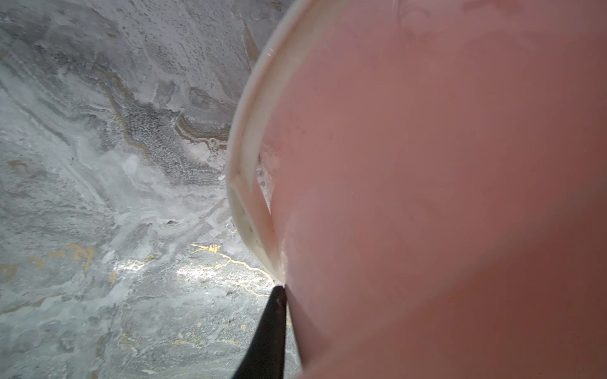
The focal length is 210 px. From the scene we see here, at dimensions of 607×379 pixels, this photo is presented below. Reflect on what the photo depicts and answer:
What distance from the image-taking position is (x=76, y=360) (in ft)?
0.559

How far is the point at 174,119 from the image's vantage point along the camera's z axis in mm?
173

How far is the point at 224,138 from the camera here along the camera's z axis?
0.188 meters

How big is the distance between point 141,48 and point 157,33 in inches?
0.62

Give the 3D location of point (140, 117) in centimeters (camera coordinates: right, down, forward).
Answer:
(-12.3, -4.5, 16.4)

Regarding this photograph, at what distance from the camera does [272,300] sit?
8.4cm

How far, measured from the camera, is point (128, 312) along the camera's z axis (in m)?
0.179

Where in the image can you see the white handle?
(250, 147)

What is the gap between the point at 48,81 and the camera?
0.142m

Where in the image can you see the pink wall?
[427,196]

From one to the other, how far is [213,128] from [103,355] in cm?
20.0

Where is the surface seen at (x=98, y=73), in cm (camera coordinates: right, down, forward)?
(-14.3, -7.1, 15.1)

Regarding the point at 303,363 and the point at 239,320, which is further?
the point at 239,320

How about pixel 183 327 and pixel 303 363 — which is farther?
pixel 183 327

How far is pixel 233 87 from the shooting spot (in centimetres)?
18.4

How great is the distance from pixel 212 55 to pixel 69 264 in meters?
0.187

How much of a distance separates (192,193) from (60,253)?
3.83 inches

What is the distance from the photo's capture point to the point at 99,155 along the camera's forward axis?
0.520ft

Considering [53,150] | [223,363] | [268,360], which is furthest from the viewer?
[223,363]
